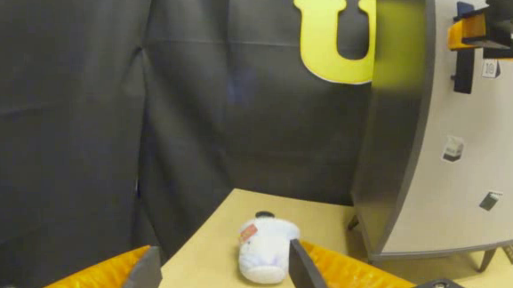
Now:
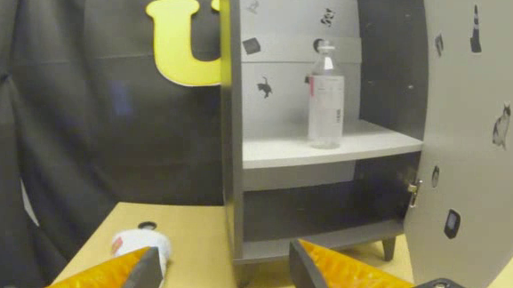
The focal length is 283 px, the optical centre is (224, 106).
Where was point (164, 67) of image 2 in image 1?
[308, 59]
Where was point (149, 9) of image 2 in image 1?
[297, 1]
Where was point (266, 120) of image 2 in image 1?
hidden
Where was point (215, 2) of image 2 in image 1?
[364, 2]
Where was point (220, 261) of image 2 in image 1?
hidden
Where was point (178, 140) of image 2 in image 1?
[312, 134]
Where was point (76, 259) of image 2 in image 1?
[187, 243]
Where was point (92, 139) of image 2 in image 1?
[224, 122]
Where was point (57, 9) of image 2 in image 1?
out of view
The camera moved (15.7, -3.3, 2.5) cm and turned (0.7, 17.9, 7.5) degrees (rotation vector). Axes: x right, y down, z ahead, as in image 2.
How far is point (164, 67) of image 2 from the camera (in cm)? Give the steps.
Match in image 1: (308, 59)
Lens distortion: too large to triangulate
Depth ≈ 84.6 cm
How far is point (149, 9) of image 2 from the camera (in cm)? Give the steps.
Match in image 1: (297, 1)
Lens distortion: too large to triangulate
Depth ≈ 83.4 cm
